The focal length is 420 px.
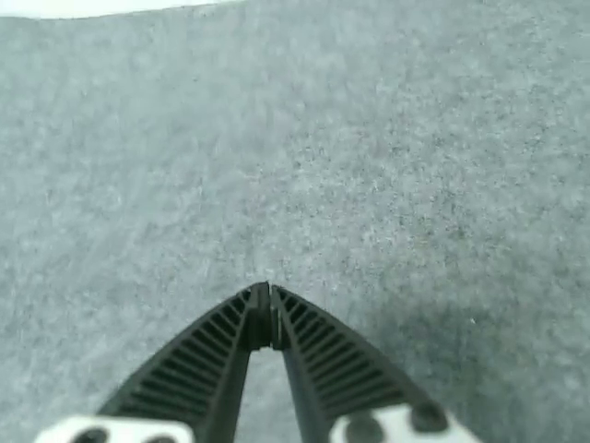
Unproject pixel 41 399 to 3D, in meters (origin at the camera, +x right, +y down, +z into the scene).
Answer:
(-0.144, 0.101, 0.237)

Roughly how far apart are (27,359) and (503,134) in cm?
34.3

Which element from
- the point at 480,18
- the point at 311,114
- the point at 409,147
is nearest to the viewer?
the point at 409,147

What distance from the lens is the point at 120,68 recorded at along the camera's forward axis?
1.354 feet

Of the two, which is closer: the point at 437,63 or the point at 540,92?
the point at 540,92

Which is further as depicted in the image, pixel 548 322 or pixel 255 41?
pixel 255 41

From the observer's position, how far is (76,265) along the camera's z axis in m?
0.286

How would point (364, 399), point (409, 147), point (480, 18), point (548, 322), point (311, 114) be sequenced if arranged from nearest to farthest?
1. point (364, 399)
2. point (548, 322)
3. point (409, 147)
4. point (311, 114)
5. point (480, 18)

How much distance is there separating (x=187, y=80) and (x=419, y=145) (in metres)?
0.220

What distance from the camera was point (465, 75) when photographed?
1.094 feet

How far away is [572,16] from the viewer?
0.355 metres

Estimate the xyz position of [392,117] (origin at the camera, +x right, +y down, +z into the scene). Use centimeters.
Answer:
(7.6, -8.0, 31.9)

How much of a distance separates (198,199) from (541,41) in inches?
12.03

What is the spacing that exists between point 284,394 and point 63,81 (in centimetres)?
37.6

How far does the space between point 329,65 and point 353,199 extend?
0.150m

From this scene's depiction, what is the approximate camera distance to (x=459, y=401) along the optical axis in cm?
20.5

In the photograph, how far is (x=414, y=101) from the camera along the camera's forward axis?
326 mm

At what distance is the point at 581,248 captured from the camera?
23.8 centimetres

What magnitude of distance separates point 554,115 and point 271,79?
0.222m

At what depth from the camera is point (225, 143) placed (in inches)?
13.02

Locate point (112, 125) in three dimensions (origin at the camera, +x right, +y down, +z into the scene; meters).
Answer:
(-0.158, -0.085, 0.365)

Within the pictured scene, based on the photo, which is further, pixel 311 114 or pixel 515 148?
pixel 311 114

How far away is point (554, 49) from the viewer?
33.5cm
